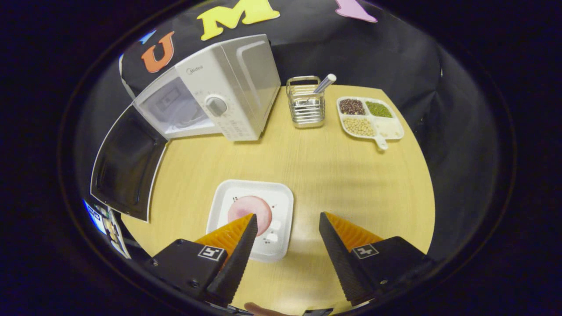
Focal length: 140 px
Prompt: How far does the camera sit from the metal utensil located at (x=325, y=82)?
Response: around 18 centimetres

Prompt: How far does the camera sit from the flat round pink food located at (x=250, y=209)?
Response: around 22 centimetres

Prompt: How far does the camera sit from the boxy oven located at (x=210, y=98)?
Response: around 18 centimetres

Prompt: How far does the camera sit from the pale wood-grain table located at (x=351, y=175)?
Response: around 22 centimetres

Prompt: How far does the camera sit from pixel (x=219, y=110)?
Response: around 20 centimetres

